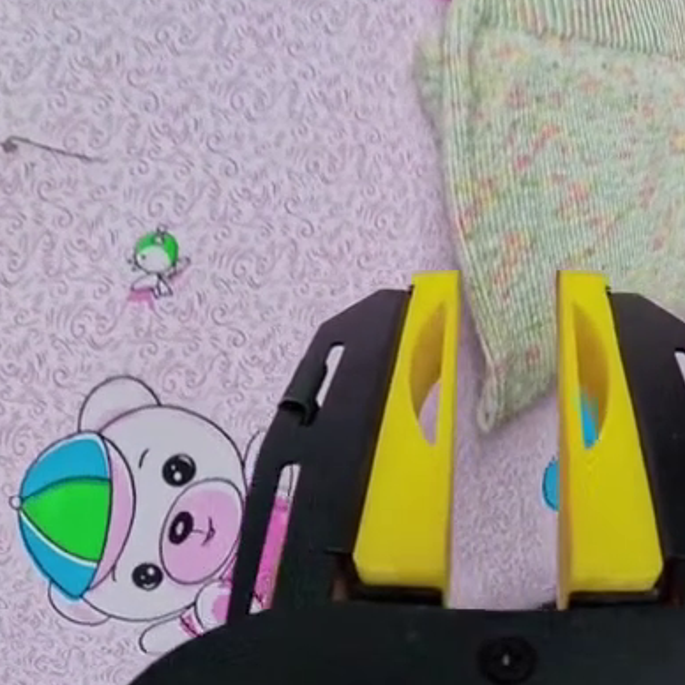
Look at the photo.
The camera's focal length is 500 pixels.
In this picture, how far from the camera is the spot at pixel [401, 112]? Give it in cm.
20.9 cm
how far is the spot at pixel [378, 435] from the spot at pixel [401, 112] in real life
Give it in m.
0.172 m
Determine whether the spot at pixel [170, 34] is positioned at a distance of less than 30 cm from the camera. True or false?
True
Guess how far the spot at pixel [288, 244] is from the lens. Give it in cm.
20.2 cm
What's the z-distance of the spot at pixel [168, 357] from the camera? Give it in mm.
191 mm
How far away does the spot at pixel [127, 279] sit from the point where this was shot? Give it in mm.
180 mm
